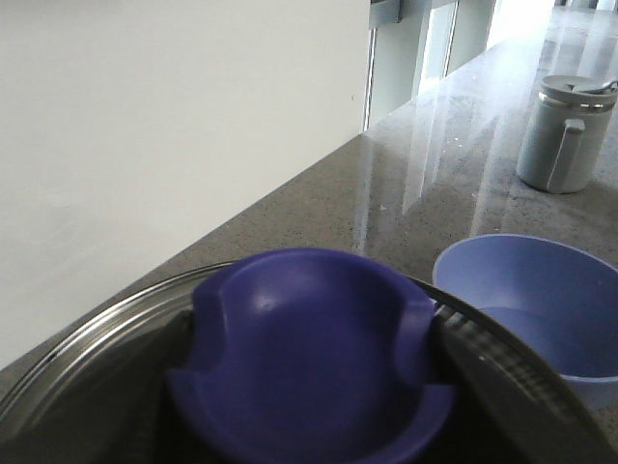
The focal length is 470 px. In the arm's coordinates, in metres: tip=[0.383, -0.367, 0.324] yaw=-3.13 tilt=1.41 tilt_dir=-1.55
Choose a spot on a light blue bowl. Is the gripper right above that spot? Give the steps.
Light blue bowl: at (547, 290)
Going straight down, the gripper lands at: (308, 348)
Error right in the picture ≈ 0.201 m
Error up in the picture ≈ 0.233 m
Picture right, in the arm's axes = (cos(yaw), sin(yaw)) = (cos(-3.13), sin(-3.13)) = (-1.000, -0.012)
Picture up, in the arm's axes = (-sin(yaw), cos(yaw)) = (0.012, -1.000)
Move = error right × picture right + error up × picture up = 0.201 × (-1.000, -0.012) + 0.233 × (0.012, -1.000) = (-0.198, -0.235) m
New position = tip + move = (0.383, -0.367) + (-0.198, -0.235) = (0.185, -0.602) m
Distance to move = √((-0.198)² + (-0.235)²) = 0.307 m
Lined up (within 0.02 m)? 0.307 ≥ 0.02, so no
